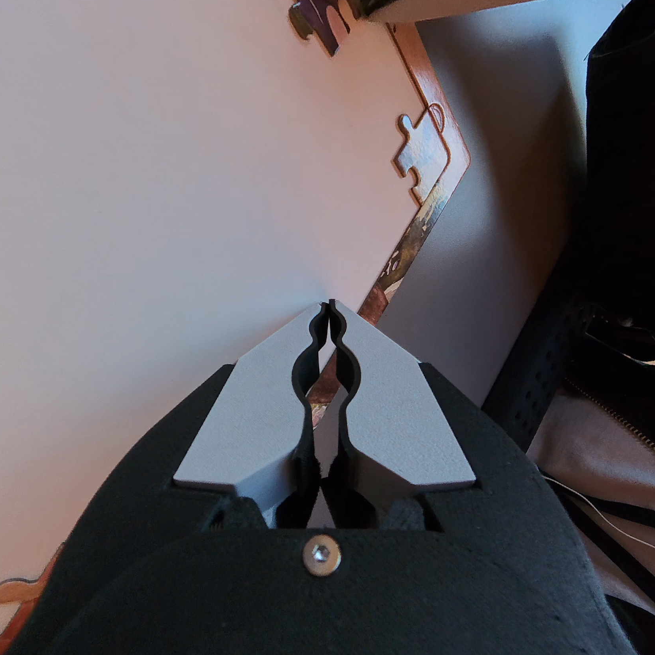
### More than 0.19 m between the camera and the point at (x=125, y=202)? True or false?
False.

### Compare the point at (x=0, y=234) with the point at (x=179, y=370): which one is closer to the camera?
The point at (x=0, y=234).

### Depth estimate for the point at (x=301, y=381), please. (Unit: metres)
0.098 m.

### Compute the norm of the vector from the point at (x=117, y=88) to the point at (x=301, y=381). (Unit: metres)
0.101 m.

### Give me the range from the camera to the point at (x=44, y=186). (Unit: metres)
0.090 m.

